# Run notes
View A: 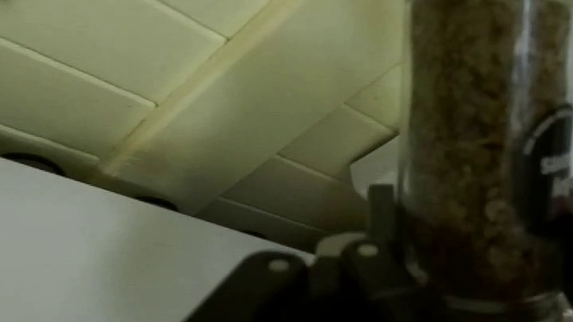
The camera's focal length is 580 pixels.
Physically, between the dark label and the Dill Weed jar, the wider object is the Dill Weed jar.
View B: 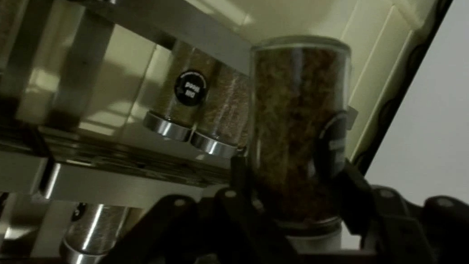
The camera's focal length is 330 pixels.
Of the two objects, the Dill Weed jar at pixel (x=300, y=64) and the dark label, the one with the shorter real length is the dark label.
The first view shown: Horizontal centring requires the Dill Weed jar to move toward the left.
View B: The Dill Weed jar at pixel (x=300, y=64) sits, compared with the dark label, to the right in the photo.
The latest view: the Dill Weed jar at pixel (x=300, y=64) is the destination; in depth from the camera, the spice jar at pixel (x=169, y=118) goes closer
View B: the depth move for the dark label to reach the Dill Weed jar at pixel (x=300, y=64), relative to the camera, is closer
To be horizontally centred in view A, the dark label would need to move left.
